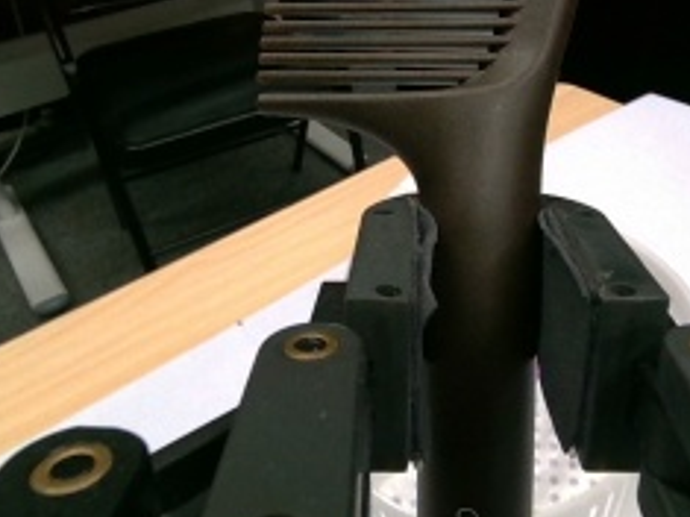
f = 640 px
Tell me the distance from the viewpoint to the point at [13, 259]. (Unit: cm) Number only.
142.6
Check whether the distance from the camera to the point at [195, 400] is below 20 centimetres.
no
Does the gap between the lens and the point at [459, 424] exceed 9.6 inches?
no
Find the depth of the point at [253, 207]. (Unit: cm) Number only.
152.3
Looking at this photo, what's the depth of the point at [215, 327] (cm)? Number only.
38.5
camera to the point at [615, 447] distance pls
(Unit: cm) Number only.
7.9
